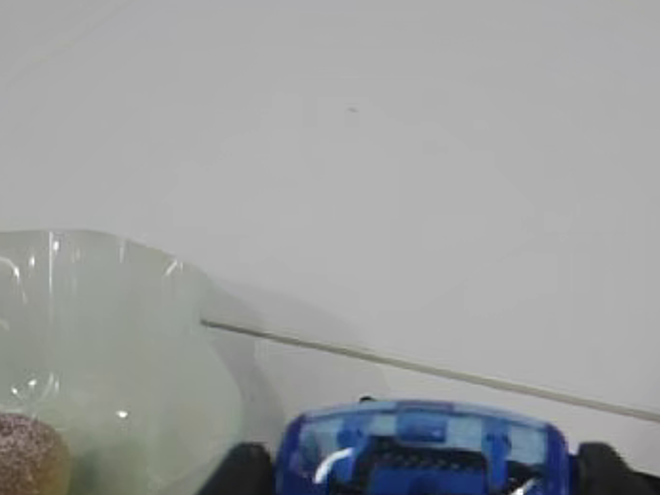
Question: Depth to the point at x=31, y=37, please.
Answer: 26.6 inches

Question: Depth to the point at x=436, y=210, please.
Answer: 16.5 inches

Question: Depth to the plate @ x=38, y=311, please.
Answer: 14.7 inches

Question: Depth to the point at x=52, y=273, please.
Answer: 14.5 inches

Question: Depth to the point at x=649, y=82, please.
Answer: 17.9 inches

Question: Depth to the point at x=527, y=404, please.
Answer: 12.7 inches

